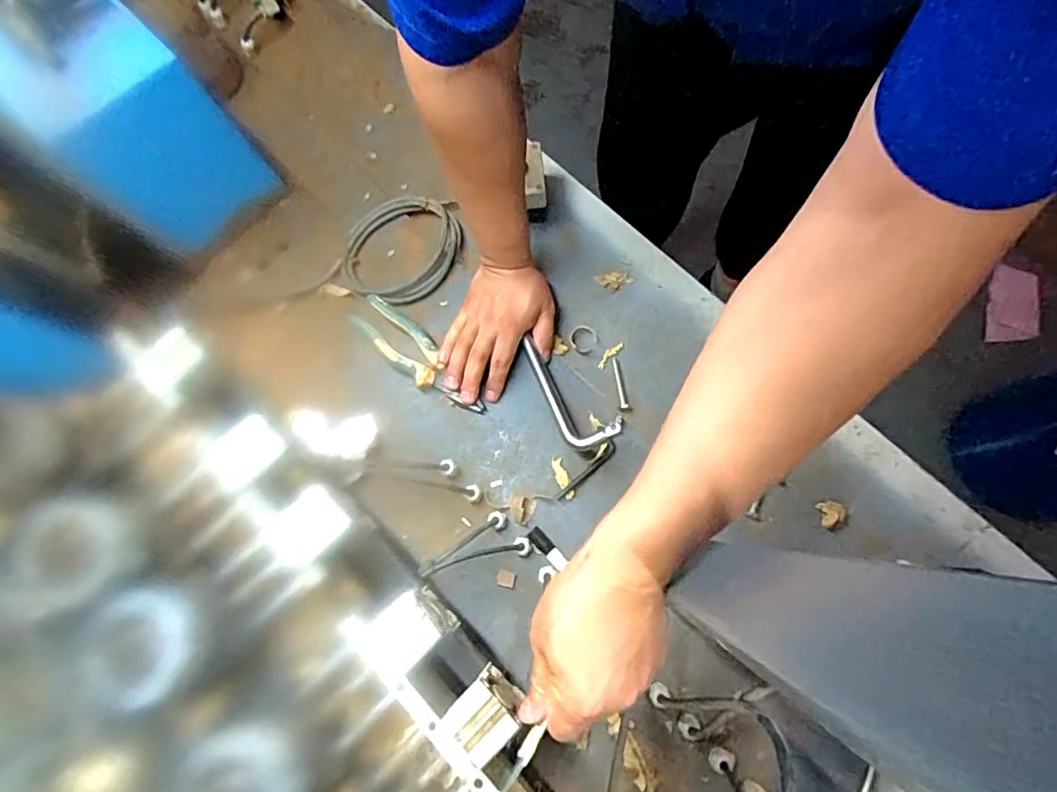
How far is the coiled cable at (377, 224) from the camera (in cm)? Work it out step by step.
Endpoints: (345, 250), (461, 250)
Real size ≈ 14.8 cm
Apparent size = 461 - 345 = 116 px
Focal length ≈ 550 px
Depth = focal length × real size / apparent size = 550 × 14.8 / 116 = 70.2 cm
